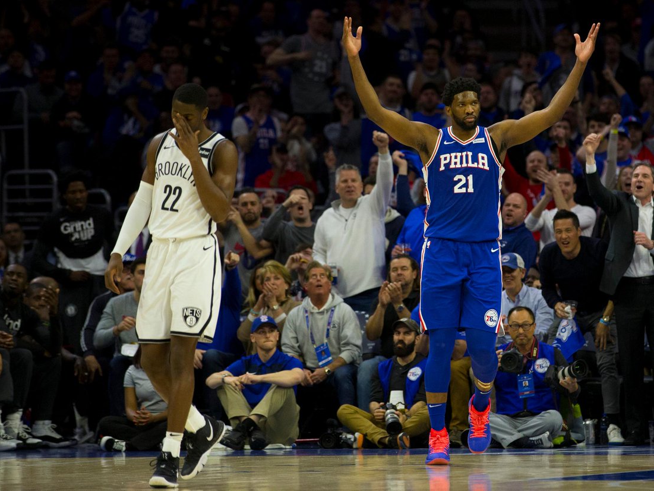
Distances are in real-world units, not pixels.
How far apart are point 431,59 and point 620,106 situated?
378 centimetres

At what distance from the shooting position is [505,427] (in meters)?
18.0

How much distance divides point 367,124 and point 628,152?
4.10 meters

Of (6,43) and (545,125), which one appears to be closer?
(545,125)

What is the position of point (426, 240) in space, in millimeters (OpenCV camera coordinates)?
(681, -35, 13875)

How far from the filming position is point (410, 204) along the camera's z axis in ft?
73.1

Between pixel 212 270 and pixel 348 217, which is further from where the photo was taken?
pixel 348 217

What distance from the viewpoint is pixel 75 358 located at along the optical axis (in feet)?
72.8

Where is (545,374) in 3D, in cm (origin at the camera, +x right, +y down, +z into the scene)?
(196, 116, 1817)

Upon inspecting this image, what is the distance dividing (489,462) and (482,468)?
1.00 m

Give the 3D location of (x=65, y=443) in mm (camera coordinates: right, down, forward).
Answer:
(-2724, 2065, 21061)

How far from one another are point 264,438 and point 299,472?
19.9 feet

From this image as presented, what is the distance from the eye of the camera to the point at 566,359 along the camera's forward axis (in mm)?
18845

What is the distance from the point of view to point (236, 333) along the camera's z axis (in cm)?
2123

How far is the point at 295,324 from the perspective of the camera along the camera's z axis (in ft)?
67.3

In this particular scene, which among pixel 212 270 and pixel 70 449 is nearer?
pixel 212 270

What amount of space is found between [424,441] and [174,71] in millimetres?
12184

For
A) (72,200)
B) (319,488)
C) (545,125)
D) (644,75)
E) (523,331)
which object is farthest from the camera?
(644,75)

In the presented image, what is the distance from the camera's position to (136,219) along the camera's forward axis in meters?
12.3

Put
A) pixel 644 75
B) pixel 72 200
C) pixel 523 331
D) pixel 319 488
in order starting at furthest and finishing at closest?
pixel 644 75 > pixel 72 200 > pixel 523 331 > pixel 319 488

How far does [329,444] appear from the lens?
18750 millimetres

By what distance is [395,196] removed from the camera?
76.3ft

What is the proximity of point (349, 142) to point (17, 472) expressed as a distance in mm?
13014
